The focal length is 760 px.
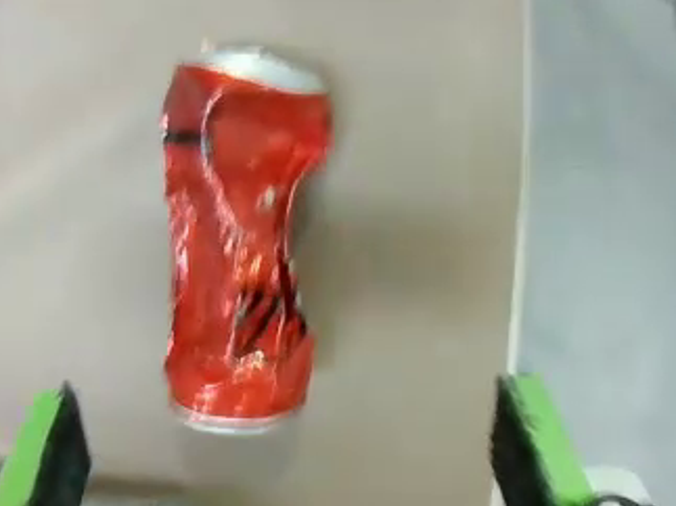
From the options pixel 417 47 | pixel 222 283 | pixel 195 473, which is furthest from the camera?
pixel 195 473

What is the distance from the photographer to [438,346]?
1.000 ft

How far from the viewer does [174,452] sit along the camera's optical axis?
310 mm

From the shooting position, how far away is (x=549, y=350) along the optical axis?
1.232m

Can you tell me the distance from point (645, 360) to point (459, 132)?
1096 millimetres

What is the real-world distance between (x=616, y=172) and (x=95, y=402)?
105.6 centimetres

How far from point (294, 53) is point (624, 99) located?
3.344 feet

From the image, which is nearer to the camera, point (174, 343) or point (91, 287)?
point (174, 343)

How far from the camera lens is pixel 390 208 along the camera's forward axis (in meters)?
0.293

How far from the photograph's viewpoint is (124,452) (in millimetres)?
310

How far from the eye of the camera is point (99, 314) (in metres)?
0.298

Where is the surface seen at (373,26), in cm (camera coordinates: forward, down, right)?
(27.9, -8.6, 1.4)

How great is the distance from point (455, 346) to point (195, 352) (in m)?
0.108

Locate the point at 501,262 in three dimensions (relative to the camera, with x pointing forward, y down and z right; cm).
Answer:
(29.9, 0.4, 6.5)

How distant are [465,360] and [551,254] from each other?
0.947 meters

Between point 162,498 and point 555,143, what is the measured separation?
997mm

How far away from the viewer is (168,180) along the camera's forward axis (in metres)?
0.254

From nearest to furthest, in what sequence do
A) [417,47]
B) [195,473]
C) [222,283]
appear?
[222,283] < [417,47] < [195,473]

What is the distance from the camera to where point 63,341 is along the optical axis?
0.983 ft

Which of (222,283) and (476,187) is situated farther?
(476,187)

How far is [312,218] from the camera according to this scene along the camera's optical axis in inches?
11.53

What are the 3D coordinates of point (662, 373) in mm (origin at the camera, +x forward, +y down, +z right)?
(1245, 216, 573)

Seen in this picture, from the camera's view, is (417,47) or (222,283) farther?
(417,47)
